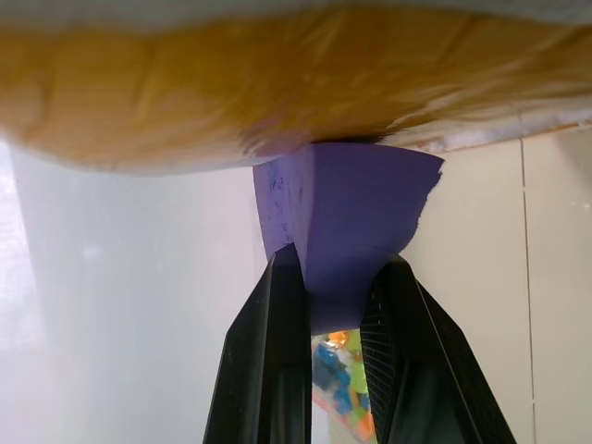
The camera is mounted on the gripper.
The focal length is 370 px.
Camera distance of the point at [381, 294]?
7.2 cm
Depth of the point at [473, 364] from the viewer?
6.3 cm
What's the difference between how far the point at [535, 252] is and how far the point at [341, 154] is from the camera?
20.9 cm
